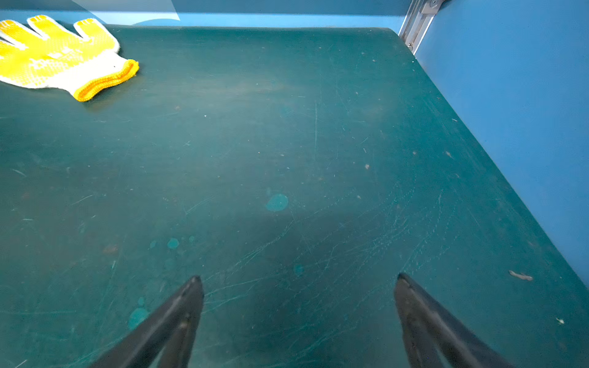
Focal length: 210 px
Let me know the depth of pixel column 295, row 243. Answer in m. 0.171 metres
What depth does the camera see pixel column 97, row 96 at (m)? 0.247 metres
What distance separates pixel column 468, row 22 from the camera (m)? 0.301 metres
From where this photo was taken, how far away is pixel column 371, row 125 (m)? 0.253 metres
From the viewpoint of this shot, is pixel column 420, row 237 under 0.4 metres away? yes
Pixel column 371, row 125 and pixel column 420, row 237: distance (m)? 0.131 metres
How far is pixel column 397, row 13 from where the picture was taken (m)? 0.390 metres
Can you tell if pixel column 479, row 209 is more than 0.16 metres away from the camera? yes
